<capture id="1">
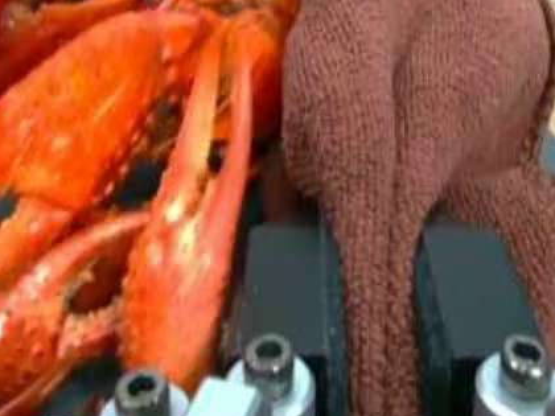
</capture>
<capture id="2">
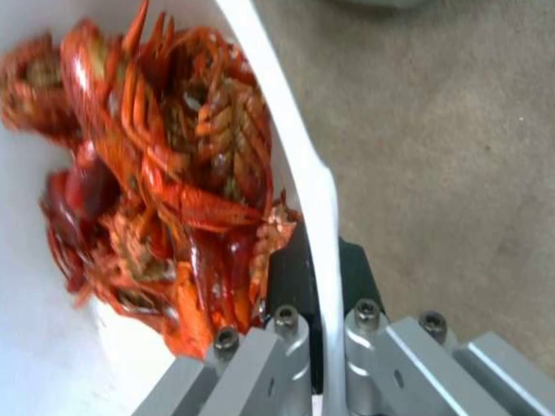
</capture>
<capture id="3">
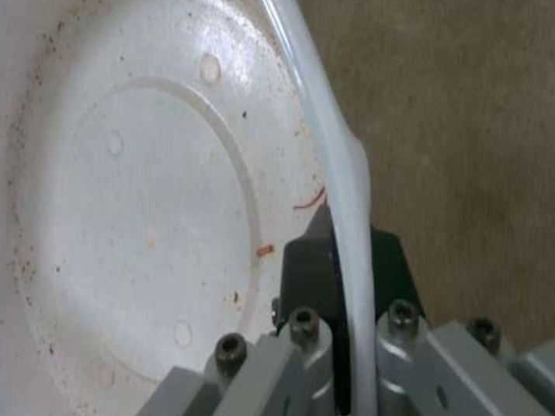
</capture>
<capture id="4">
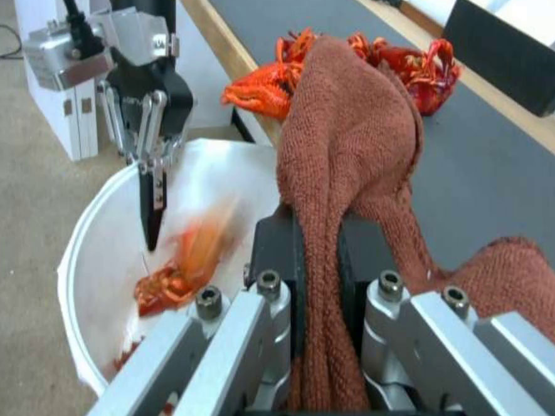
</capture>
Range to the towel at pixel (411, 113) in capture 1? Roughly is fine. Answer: 0.13 metres
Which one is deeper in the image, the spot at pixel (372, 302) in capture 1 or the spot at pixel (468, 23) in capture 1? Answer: the spot at pixel (468, 23) in capture 1
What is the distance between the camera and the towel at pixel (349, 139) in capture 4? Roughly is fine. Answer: 0.13 metres
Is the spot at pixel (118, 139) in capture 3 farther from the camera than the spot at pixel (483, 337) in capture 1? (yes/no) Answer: yes
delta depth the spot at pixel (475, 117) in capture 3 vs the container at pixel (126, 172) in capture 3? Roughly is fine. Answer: 0.42 metres
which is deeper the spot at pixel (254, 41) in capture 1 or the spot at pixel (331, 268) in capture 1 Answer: the spot at pixel (254, 41) in capture 1
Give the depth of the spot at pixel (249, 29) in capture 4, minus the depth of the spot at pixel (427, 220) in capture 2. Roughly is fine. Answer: -0.34 metres
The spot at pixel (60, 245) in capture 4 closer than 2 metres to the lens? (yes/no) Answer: yes
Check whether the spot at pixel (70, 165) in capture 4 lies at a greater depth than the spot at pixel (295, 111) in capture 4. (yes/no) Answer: yes
